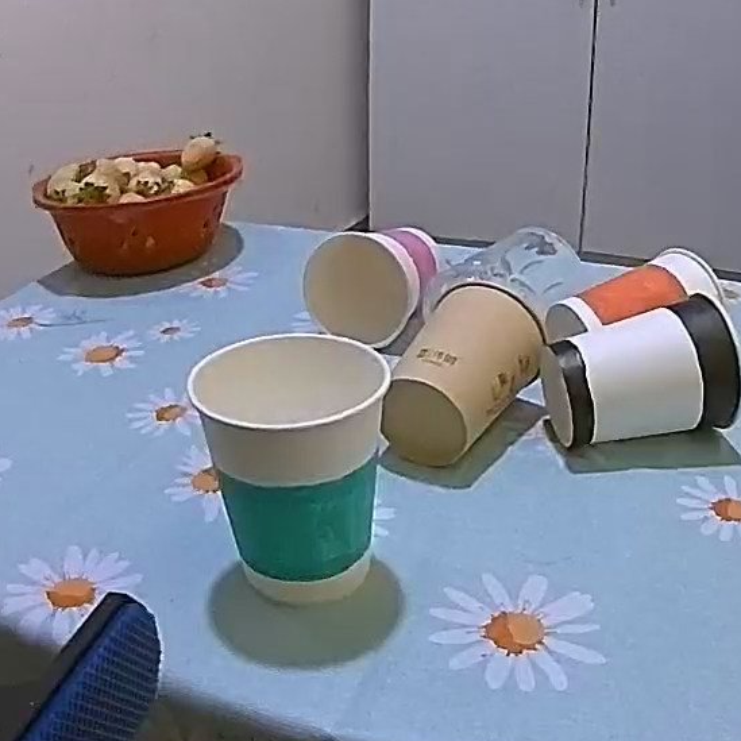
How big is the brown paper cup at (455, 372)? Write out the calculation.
Actual span ≈ 10.1 cm
Edge pixels: (395, 445), (518, 299)
Span in pixels = √((518 − 395)² + (445 − 299)²) = 191 px
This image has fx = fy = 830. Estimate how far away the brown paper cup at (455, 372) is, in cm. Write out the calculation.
Distance = focal length × actual span / span in pixels = 830 × 10.1 / 191 = 43.9 cm
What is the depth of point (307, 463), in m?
0.280
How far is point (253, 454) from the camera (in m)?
0.275
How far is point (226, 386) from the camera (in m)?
0.310
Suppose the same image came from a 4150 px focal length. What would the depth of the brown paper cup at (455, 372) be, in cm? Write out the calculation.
Distance = focal length × actual span / span in pixels = 4150 × 10.1 / 191 = 219.5 cm
